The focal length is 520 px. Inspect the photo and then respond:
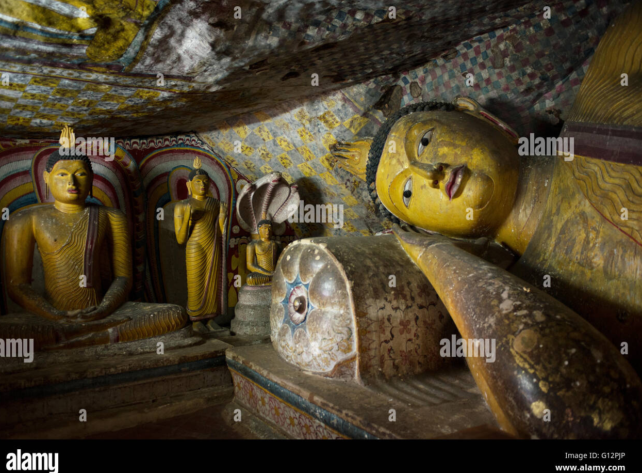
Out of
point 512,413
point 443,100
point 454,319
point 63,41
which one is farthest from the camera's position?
point 443,100

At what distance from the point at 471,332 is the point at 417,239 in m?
0.78

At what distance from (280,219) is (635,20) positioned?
360 centimetres

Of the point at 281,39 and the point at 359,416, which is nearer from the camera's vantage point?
the point at 359,416

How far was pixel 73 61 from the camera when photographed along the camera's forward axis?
2.76m

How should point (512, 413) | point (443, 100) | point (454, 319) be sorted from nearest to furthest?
point (512, 413) < point (454, 319) < point (443, 100)

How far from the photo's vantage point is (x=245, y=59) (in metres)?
2.98

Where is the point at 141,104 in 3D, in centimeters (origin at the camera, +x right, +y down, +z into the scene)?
(-129, -95, 370)

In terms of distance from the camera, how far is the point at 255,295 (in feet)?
15.0

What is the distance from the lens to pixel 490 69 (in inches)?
130

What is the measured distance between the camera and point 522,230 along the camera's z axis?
8.63ft

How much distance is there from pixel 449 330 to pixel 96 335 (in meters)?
2.46

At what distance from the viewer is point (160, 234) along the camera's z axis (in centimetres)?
517

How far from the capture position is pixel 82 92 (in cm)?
329

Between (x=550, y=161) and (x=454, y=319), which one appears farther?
(x=550, y=161)

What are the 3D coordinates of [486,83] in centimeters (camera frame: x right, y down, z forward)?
(107, -99, 337)

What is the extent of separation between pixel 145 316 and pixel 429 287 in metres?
2.23

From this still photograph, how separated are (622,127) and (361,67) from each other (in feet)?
6.22

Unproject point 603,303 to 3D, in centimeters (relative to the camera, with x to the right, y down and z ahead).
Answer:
(112, 27, 207)

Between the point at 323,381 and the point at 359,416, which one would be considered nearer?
the point at 359,416

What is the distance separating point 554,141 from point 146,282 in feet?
12.8

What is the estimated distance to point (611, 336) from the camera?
204 centimetres

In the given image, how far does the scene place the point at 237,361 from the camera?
3271mm
